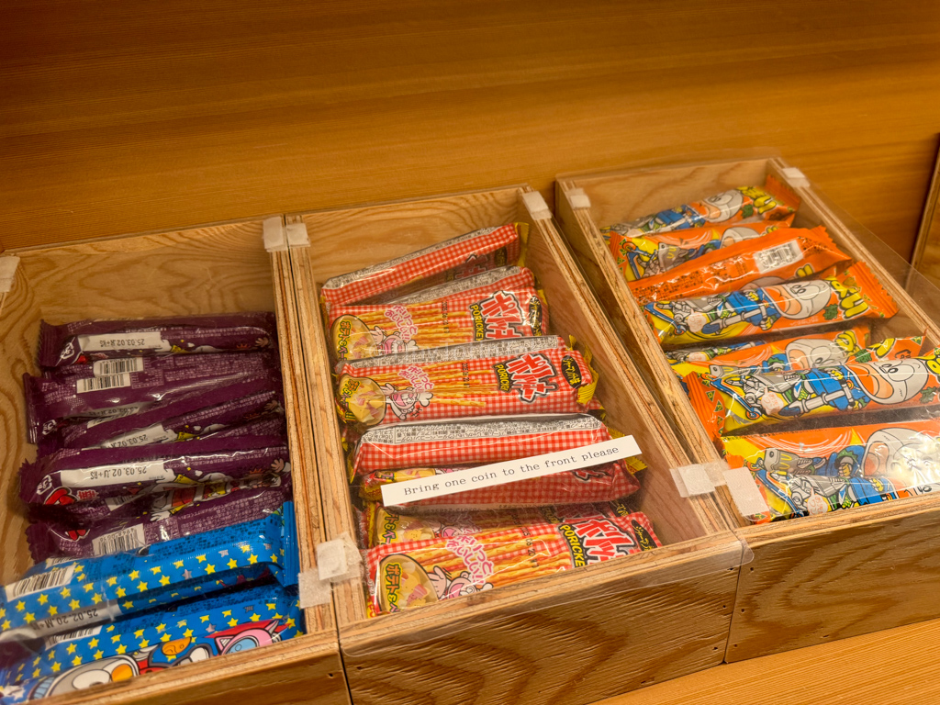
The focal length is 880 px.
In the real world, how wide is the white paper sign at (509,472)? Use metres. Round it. Approximately 0.01 metres.
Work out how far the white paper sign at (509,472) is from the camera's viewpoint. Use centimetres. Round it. Approximately 48 centimetres.
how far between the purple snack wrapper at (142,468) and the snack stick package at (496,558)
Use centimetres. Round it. Approximately 22 centimetres.
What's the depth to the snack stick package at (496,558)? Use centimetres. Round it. Approximately 48 centimetres.
